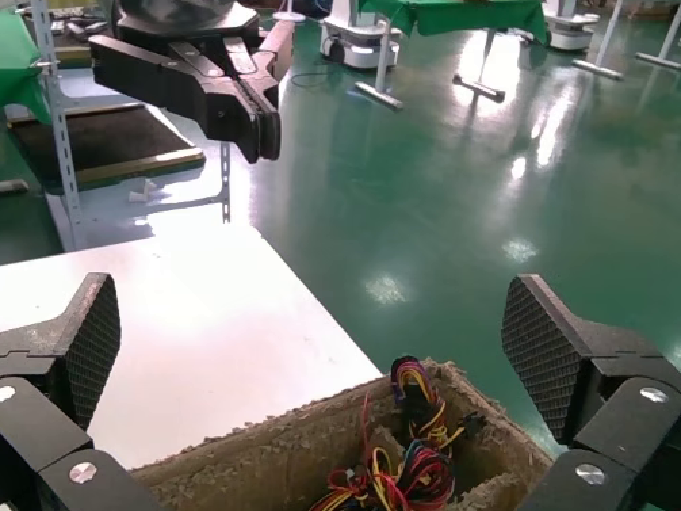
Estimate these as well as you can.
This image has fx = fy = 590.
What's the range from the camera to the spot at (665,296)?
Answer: 2229 millimeters
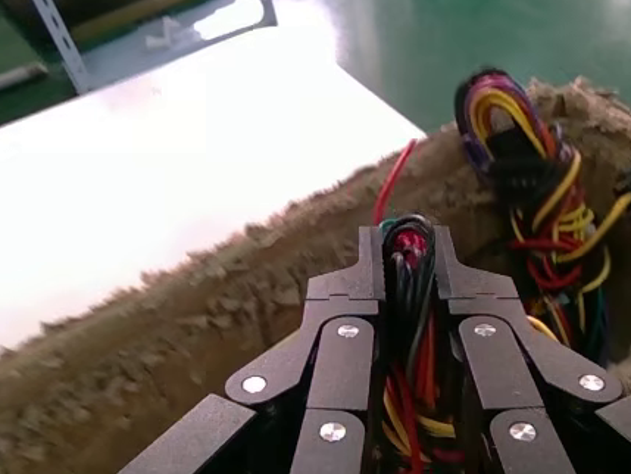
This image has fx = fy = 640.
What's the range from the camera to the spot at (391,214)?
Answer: 229 millimeters
